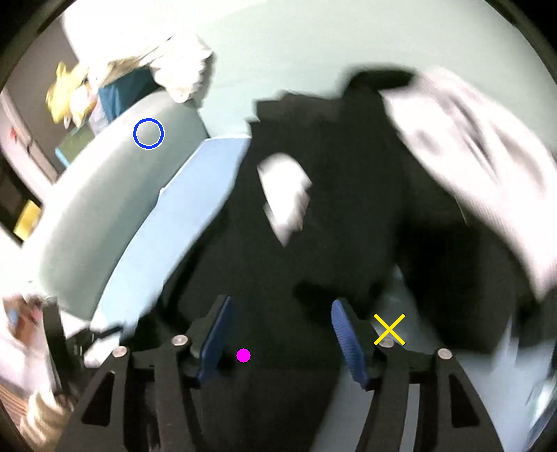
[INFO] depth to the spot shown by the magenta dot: 23.4 centimeters.
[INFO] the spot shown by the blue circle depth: 38.1 centimeters.
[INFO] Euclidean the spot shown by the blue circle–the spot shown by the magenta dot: 49.0 centimeters.
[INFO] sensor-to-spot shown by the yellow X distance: 20.1 centimeters.
